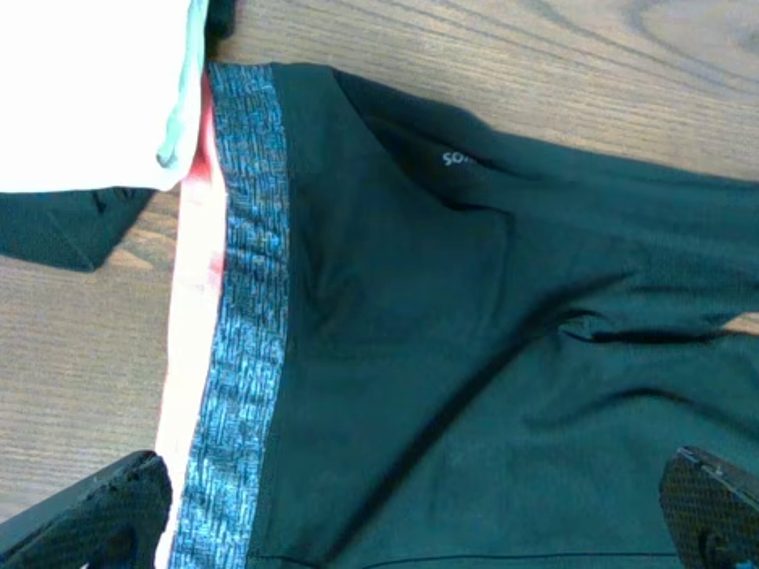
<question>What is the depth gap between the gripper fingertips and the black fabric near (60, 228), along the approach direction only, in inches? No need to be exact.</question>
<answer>8 in</answer>
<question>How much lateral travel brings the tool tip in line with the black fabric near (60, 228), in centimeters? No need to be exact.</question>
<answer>19 cm to the left</answer>
